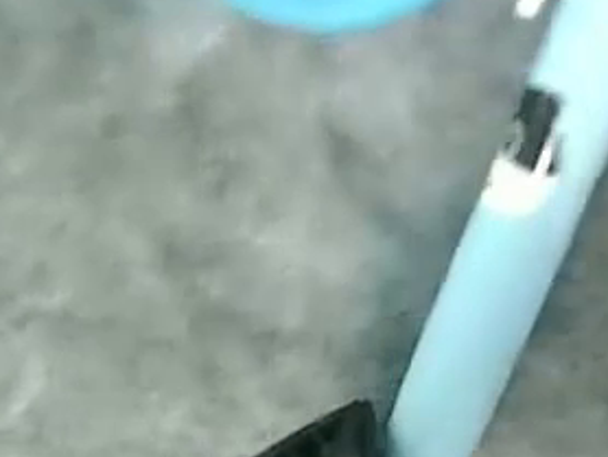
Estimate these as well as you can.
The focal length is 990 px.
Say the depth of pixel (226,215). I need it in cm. About 12.5 centimetres from the camera.
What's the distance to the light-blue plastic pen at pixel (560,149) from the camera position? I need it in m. 0.110 metres or so.
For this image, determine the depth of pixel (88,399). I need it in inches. Roughly 5.4 inches from the viewpoint.
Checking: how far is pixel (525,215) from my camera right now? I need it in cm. Its depth is about 11.4 centimetres.
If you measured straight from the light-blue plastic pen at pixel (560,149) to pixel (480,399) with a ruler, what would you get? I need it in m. About 0.034 metres, straight-line.
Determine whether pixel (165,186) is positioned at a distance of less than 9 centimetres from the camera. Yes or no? no
